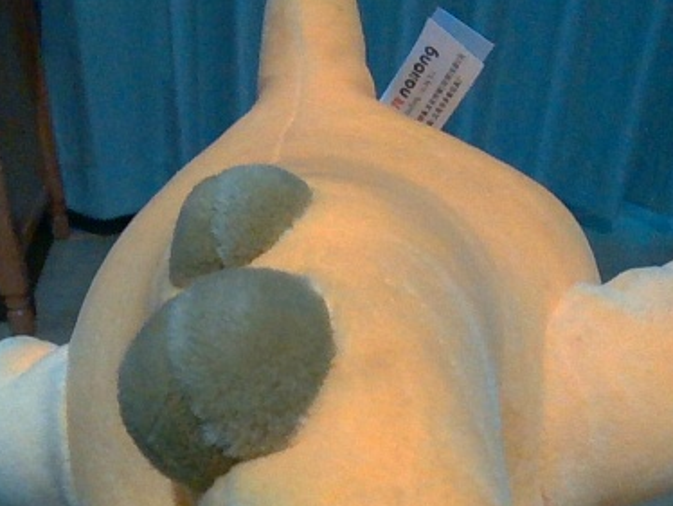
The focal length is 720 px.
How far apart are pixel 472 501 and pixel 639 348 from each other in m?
0.080

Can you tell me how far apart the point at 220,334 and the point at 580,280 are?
0.098 m

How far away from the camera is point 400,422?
68mm

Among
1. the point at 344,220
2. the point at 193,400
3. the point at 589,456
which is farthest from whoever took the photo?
the point at 589,456

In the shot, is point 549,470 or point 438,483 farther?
point 549,470

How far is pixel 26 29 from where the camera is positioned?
1.164 meters

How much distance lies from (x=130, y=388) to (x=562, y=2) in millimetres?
1462

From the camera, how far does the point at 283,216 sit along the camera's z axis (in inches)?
3.30

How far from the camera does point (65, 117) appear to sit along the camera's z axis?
1307mm

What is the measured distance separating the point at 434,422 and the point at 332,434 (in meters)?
0.010

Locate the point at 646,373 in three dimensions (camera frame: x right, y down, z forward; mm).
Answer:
(56, 22, 132)

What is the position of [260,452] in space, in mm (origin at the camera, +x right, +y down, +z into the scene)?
(-7, 19, 65)

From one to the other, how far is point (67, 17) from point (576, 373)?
1.292 m

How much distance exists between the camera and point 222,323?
0.212 ft

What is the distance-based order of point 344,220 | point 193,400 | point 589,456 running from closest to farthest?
point 193,400 < point 344,220 < point 589,456

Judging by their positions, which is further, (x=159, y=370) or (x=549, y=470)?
(x=549, y=470)

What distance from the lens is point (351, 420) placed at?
2.64 inches

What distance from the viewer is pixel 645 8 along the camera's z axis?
4.530 feet

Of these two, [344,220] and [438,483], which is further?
[344,220]

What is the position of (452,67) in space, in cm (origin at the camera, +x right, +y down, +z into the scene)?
(3.1, -5.0, 20.3)

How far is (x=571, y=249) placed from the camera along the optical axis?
0.476 ft

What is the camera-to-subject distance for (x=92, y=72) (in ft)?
4.228
